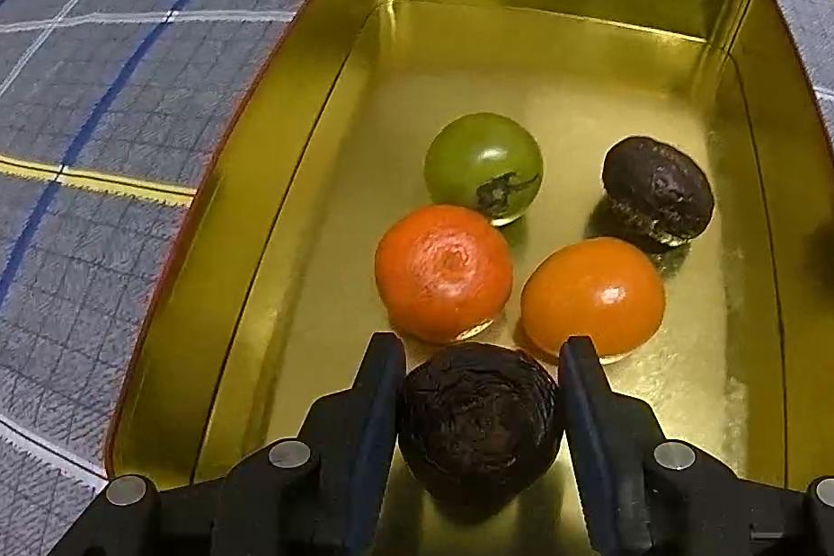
Assuming the lens faces north, is the green fruit located at (483, 163) east or west of the dark brown round fruit located at (658, 192)?

west

For the green fruit located at (483, 163) to have a smaller x coordinate than the dark brown round fruit located at (658, 192), which way must the x-axis increase across the image: left or right?

right

